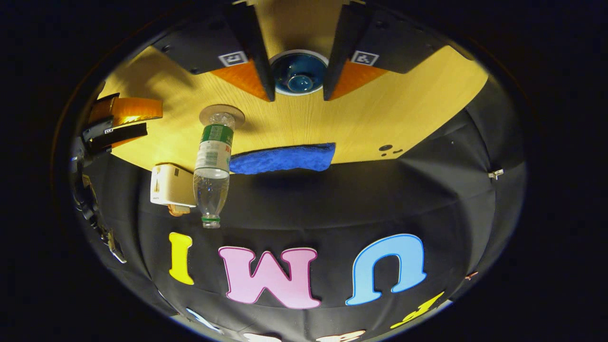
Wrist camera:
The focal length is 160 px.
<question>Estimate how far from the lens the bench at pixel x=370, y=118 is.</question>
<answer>~33.7 centimetres</answer>
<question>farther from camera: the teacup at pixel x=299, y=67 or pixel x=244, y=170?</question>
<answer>pixel x=244, y=170</answer>
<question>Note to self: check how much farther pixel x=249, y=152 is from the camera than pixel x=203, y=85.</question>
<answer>~29.3 centimetres</answer>
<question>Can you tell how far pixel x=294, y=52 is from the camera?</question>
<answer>~10.0 centimetres</answer>
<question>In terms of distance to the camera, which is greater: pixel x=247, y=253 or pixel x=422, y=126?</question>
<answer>pixel x=247, y=253</answer>
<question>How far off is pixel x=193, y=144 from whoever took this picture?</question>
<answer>~34.9 centimetres</answer>
